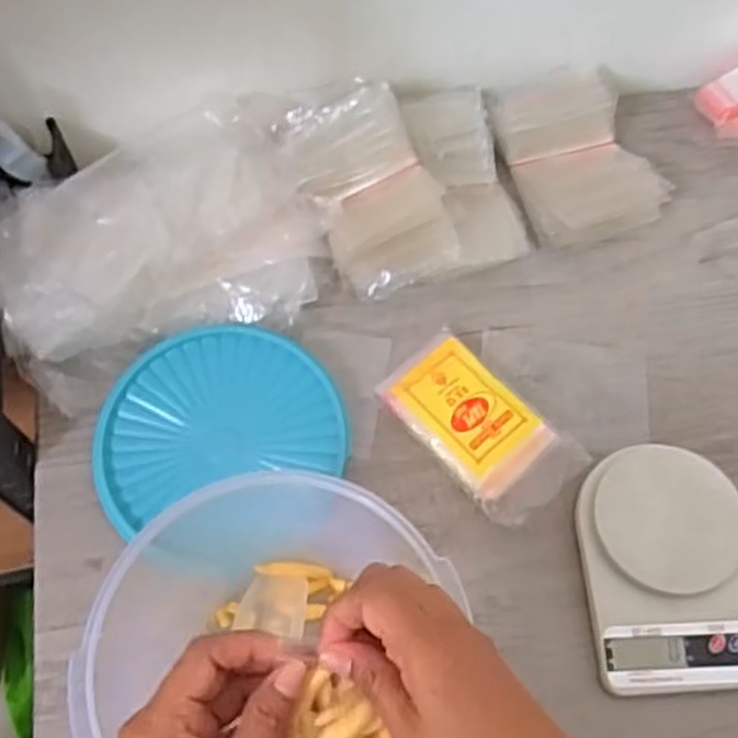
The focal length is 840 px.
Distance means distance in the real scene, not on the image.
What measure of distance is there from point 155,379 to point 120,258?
10.9 centimetres

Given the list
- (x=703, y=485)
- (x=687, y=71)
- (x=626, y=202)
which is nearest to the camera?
(x=703, y=485)

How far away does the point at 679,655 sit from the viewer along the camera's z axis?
0.627 metres

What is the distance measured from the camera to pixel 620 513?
0.655 metres

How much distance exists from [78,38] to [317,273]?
0.293 meters

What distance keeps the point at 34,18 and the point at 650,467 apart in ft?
2.071

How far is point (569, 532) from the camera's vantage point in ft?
2.207

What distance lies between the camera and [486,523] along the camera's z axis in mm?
676

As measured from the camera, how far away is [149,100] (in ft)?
2.544

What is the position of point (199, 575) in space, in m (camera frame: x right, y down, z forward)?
(-0.137, 0.166, 0.677)

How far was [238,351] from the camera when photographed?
0.735 metres

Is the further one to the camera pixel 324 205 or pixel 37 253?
pixel 324 205

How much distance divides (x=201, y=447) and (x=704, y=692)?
43.5 centimetres

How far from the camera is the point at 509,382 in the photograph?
0.745m

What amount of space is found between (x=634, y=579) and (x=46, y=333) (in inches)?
19.41

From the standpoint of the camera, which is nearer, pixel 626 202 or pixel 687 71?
pixel 626 202

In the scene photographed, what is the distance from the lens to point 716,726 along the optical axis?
0.625 m

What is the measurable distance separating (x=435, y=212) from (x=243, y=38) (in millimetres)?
241

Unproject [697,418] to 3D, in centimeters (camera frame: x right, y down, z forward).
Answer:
(28.0, 4.2, 72.2)

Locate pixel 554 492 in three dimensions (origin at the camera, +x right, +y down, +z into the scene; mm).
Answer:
(150, 100, 684)

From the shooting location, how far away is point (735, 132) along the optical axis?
0.835 m

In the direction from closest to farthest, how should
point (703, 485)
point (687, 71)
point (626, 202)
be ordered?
point (703, 485) < point (626, 202) < point (687, 71)
